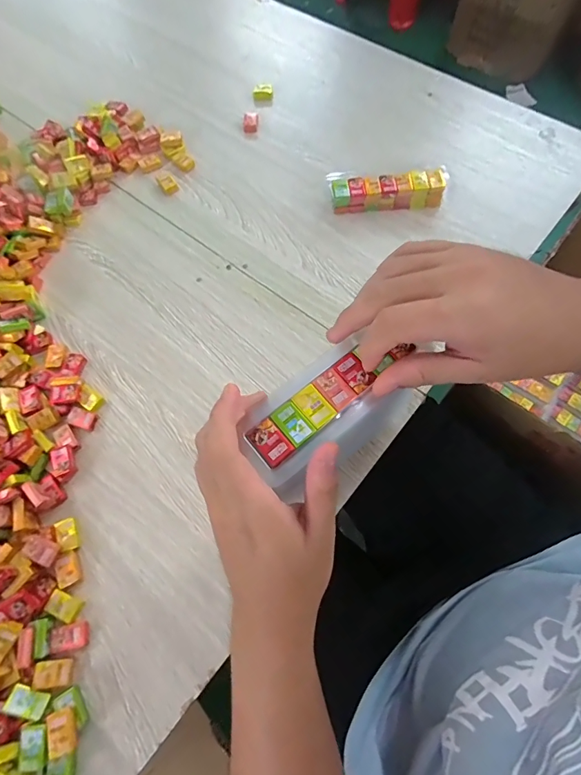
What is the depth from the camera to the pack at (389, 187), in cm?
47.7
